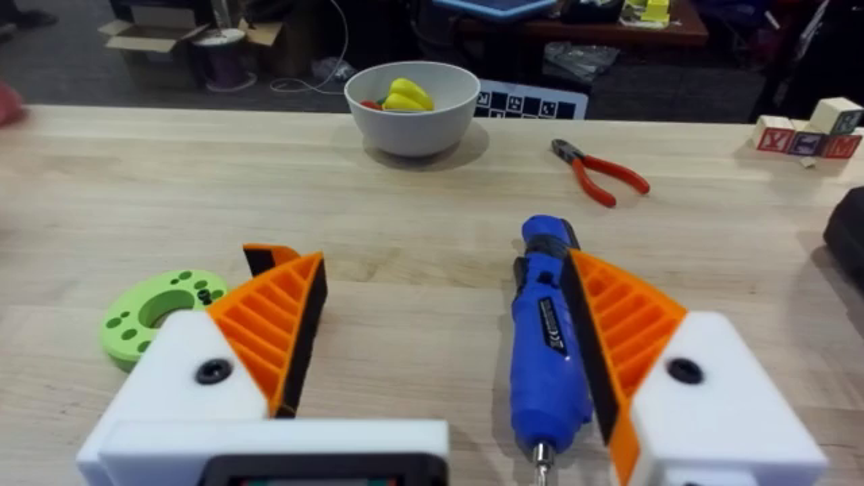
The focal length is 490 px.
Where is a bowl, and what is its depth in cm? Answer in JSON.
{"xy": [412, 134], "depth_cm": 50.8}
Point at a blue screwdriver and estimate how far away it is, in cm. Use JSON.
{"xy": [550, 398], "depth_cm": 27.5}
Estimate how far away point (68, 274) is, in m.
0.42
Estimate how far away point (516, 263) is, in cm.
38.7
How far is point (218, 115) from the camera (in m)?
0.66
